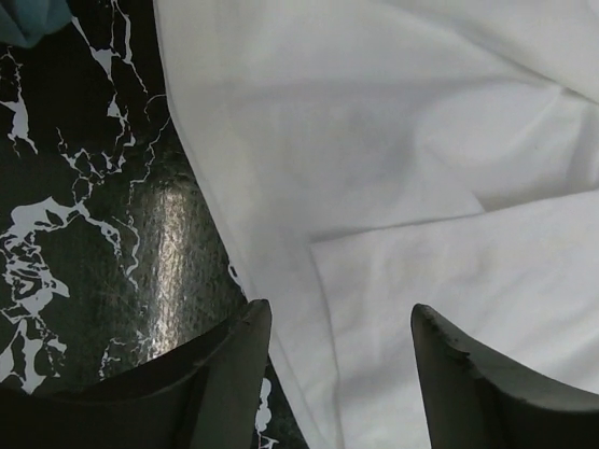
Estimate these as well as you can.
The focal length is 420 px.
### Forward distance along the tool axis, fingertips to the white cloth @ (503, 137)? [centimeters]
10.0 centimeters

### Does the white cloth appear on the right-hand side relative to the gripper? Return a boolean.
true

